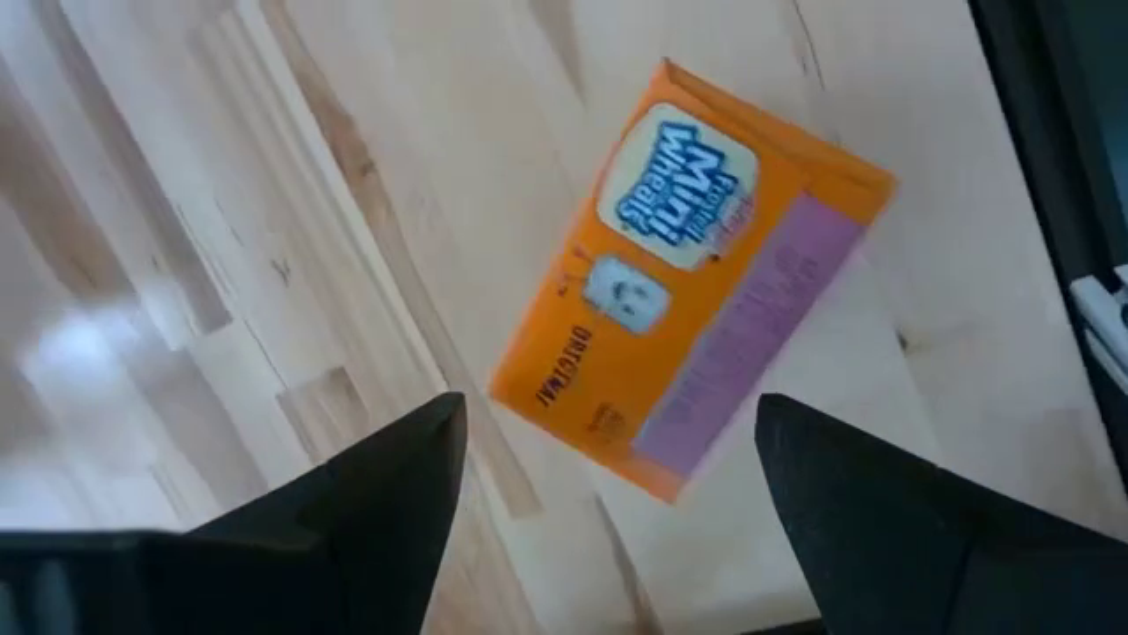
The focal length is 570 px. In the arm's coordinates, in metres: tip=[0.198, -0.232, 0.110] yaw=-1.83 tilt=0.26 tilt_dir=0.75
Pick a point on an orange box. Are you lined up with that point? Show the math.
Orange box: at (688, 272)
Spot straight below the gripper: (620, 422)
Error right in the picture ≈ 0.012 m
Error up in the picture ≈ 0.029 m
Picture right, in the arm's axes = (cos(yaw), sin(yaw)) = (cos(-1.83), sin(-1.83)) = (-0.256, -0.967)
Picture up, in the arm's axes = (-sin(yaw), cos(yaw)) = (0.967, -0.256)
Move = error right × picture right + error up × picture up = 0.012 × (-0.256, -0.967) + 0.029 × (0.967, -0.256) = (0.025, -0.019) m
Goal = tip + move = (0.198, -0.232) + (0.025, -0.019) = (0.223, -0.251) m
Length of the move = √(0.025² + (-0.019)²) = 0.031 m
Lined up (within 0.02 m)? 0.031 ≥ 0.02, so no
